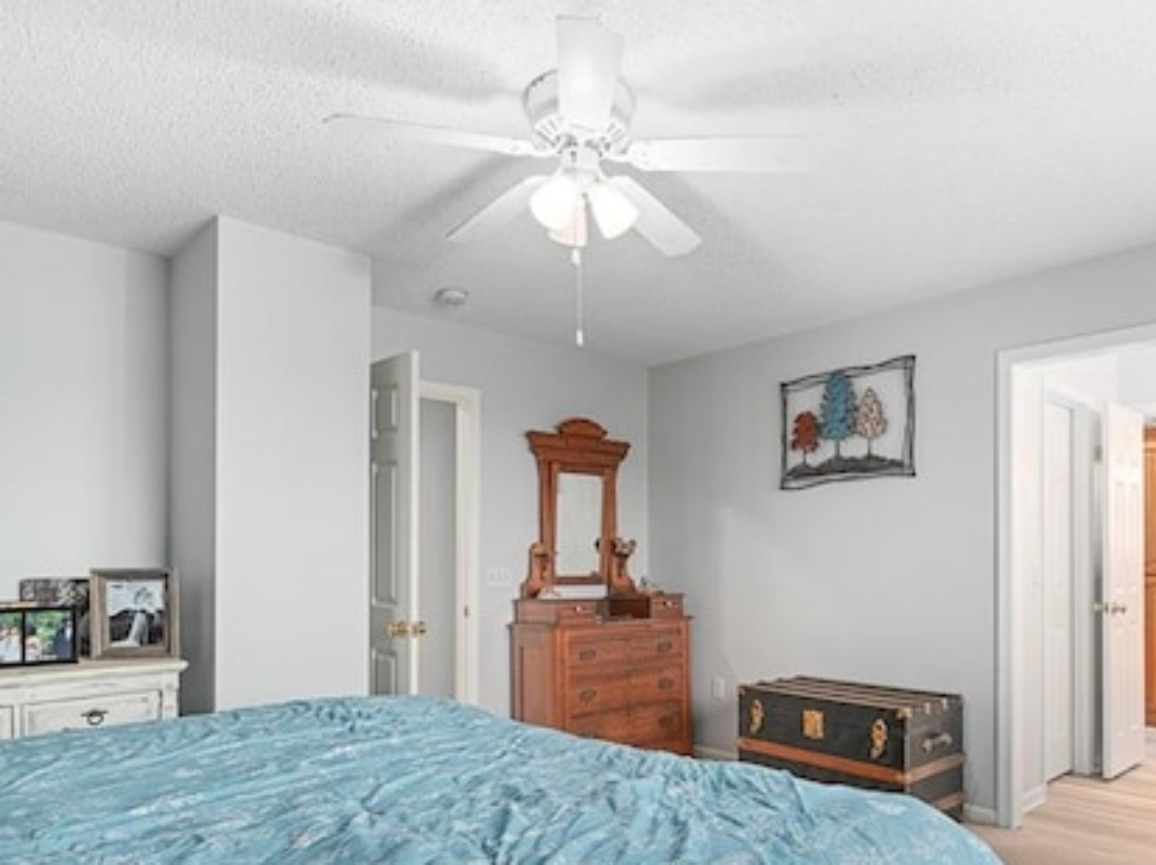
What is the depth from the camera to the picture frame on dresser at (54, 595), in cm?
312.5
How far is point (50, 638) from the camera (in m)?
2.92
